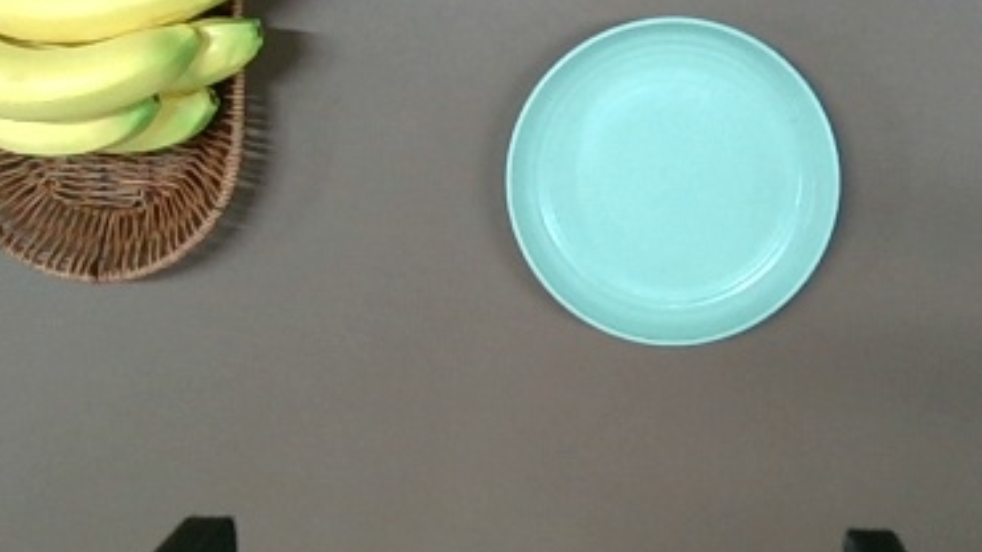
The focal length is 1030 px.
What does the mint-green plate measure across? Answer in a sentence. Width-wise, the mint-green plate comes in at 19.7 cm.
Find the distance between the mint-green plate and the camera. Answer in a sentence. The mint-green plate appears at a camera distance of 63.2 cm.
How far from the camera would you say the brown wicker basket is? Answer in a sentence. From the look of it, the brown wicker basket is 65.4 cm from the camera.
